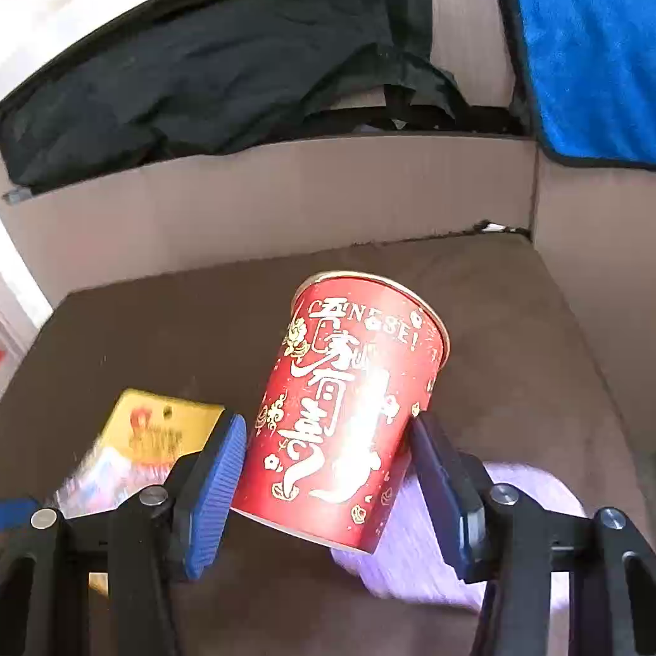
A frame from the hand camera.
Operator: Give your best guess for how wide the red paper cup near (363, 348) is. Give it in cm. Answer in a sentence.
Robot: A grasp on the red paper cup near (363, 348) requires a jaw opening of about 4.3 centimetres.
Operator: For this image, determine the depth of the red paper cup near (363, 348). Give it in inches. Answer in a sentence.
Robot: The range from the camera to the red paper cup near (363, 348) is 4.4 inches.
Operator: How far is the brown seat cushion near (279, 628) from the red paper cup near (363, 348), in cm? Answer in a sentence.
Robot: The brown seat cushion near (279, 628) and the red paper cup near (363, 348) sit about 13.9 centimetres from each other.
